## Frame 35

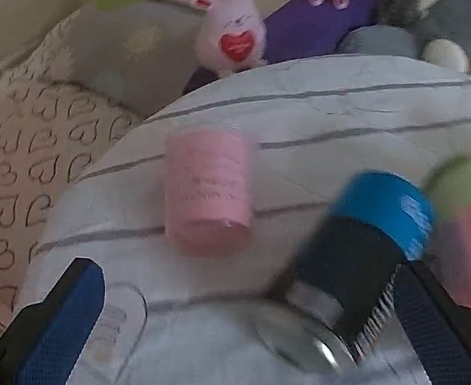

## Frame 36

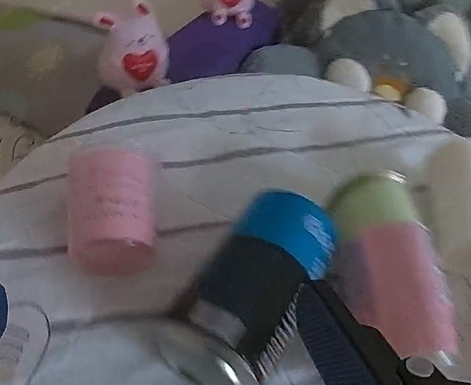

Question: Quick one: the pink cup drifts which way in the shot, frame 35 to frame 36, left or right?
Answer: left

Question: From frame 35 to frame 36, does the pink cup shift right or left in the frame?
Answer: left

